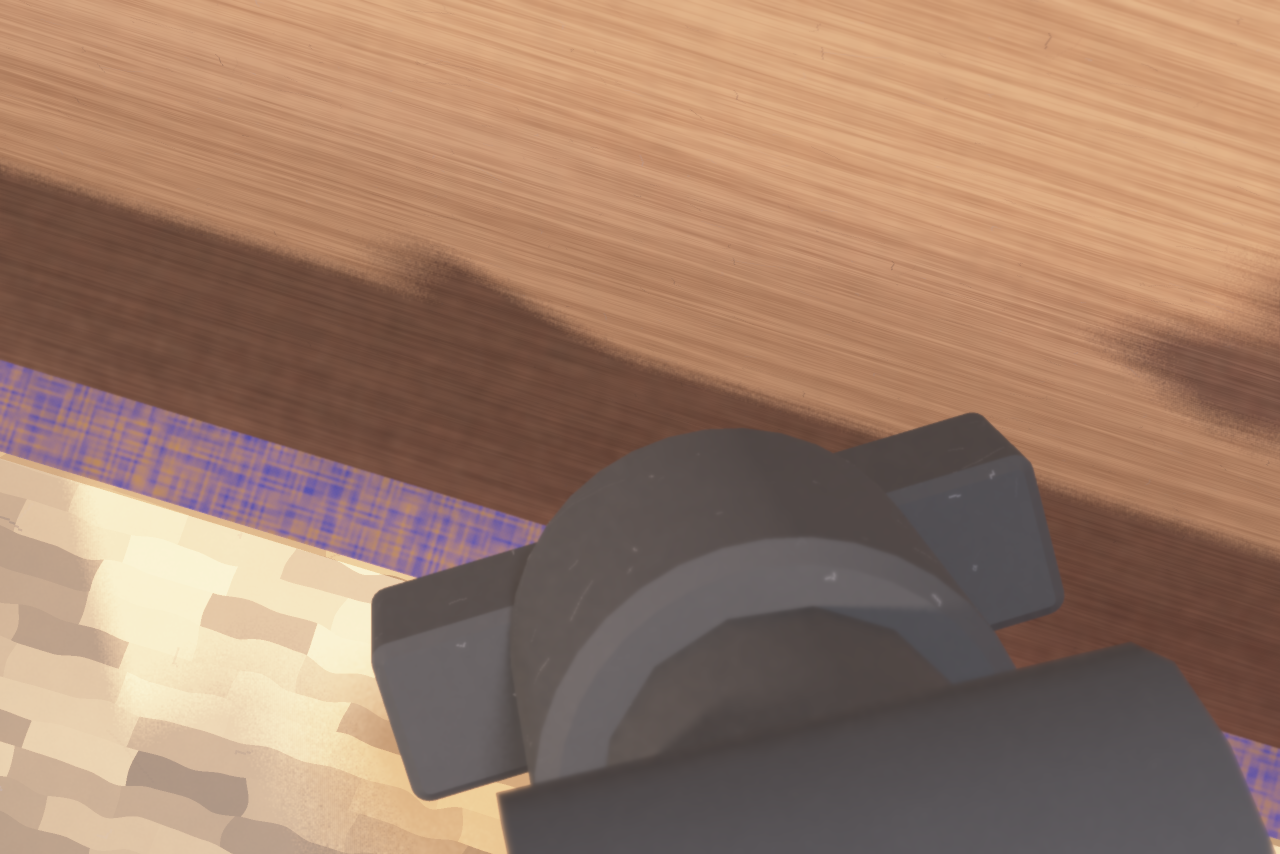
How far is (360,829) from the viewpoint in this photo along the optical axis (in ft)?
2.180

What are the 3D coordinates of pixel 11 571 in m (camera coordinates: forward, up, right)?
(0.670, -0.038, -0.166)

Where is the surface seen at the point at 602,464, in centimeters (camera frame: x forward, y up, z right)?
(116.9, -1.7, -1.7)

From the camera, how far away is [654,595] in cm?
34.4

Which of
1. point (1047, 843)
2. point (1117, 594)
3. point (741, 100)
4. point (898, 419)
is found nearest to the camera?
point (1047, 843)

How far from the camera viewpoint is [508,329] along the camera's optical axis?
3.088ft

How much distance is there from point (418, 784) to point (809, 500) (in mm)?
95

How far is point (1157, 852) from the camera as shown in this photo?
0.257 meters

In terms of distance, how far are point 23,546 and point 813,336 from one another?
0.268 m

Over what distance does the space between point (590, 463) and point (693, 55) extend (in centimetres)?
59.8

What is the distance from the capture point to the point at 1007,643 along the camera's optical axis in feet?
4.397

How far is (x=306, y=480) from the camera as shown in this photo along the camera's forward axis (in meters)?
1.417

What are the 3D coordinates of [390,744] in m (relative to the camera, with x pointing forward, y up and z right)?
(0.669, -0.084, -0.066)

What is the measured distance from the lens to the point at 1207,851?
0.257 m

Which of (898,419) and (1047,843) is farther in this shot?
(898,419)

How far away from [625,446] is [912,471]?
68.2 centimetres

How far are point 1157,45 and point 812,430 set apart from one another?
46.3 centimetres

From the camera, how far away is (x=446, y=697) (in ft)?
1.369

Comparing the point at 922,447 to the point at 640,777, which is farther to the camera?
the point at 922,447

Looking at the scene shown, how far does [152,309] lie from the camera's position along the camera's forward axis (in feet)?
3.676

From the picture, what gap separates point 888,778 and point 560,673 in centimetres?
9.1

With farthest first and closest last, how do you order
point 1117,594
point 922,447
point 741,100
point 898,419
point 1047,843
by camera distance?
point 1117,594
point 898,419
point 741,100
point 922,447
point 1047,843

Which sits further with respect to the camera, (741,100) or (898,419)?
(898,419)
